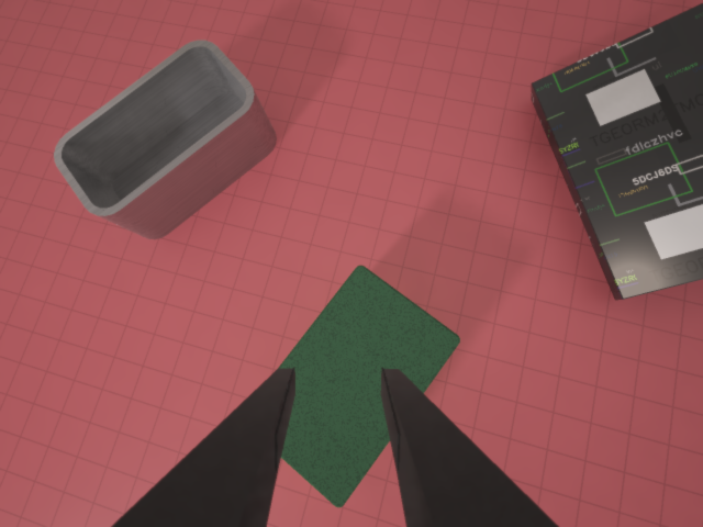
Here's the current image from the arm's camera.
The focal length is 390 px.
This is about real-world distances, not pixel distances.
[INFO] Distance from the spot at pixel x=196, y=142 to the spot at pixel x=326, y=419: 183 mm
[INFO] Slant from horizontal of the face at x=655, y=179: 21 degrees
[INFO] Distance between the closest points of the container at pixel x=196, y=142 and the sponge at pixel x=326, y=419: 98 mm
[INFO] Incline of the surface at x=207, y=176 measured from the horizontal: 90 degrees
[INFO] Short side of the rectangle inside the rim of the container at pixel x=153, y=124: 48 mm
